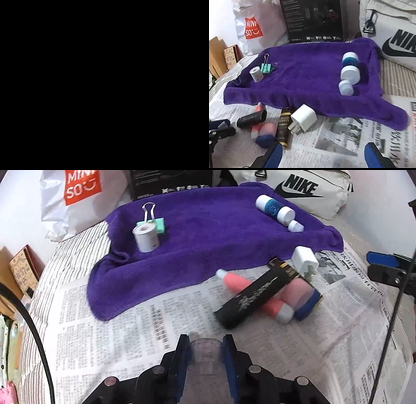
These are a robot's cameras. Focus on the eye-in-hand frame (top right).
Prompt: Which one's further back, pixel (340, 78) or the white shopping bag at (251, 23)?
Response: the white shopping bag at (251, 23)

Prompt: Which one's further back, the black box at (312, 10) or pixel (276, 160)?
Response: the black box at (312, 10)

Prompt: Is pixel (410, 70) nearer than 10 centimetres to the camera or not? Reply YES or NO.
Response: NO

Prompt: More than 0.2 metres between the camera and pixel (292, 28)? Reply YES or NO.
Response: YES

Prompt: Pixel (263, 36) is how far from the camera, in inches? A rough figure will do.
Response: ~18 inches

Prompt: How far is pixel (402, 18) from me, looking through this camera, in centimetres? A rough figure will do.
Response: ~23 centimetres

